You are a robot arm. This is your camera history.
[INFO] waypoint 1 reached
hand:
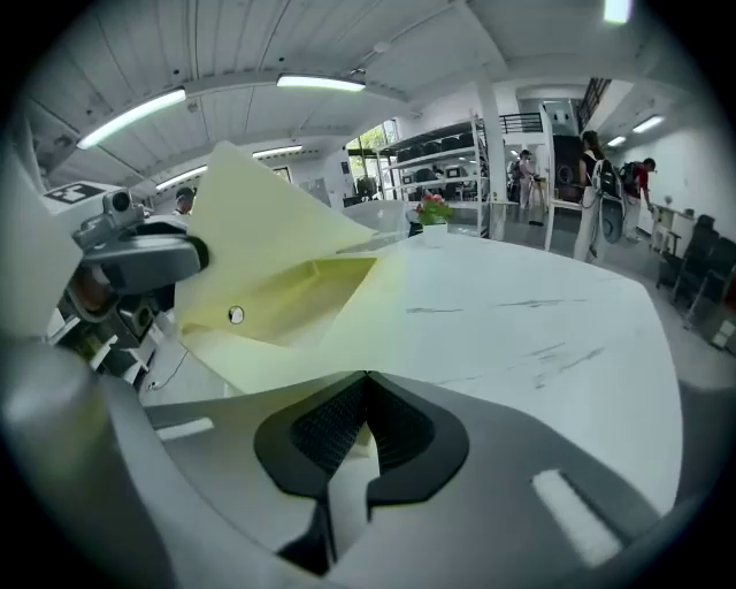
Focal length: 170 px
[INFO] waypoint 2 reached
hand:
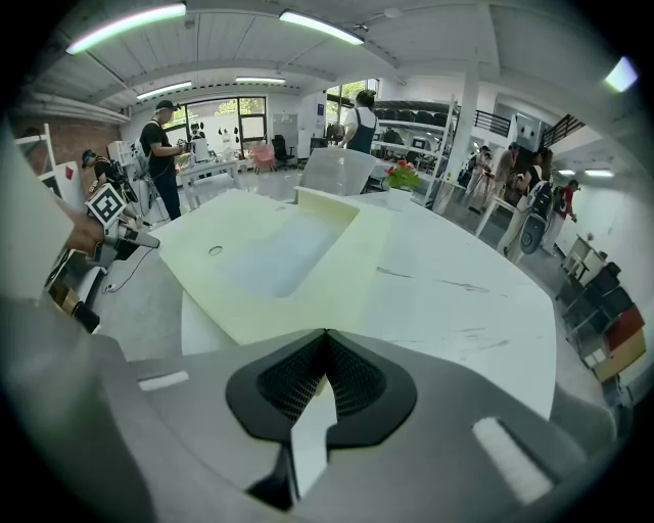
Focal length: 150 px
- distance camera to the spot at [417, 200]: 2.59 m
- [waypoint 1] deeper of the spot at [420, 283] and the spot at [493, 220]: The spot at [493, 220]
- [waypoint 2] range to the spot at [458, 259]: 0.29 m
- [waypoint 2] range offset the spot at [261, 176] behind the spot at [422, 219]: 3.71 m
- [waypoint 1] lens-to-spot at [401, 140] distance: 2.61 m
